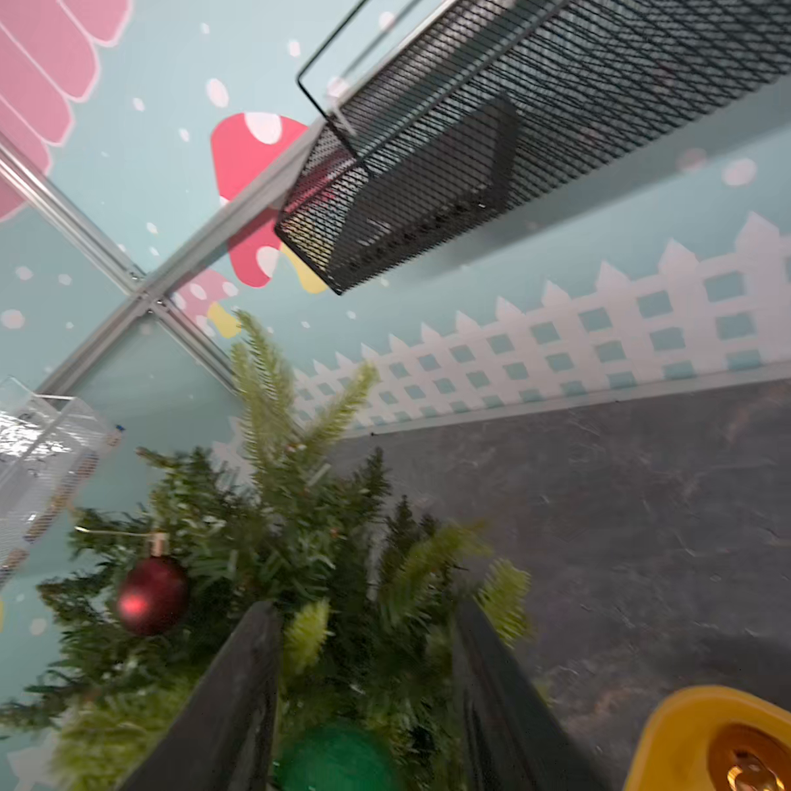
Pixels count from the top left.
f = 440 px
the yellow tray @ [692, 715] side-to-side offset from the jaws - right 208 mm
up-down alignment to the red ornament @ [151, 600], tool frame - down 59 mm
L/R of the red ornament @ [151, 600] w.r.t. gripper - left
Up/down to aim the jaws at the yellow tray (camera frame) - down
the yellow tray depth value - 286 mm
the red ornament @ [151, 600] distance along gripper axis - 56 mm
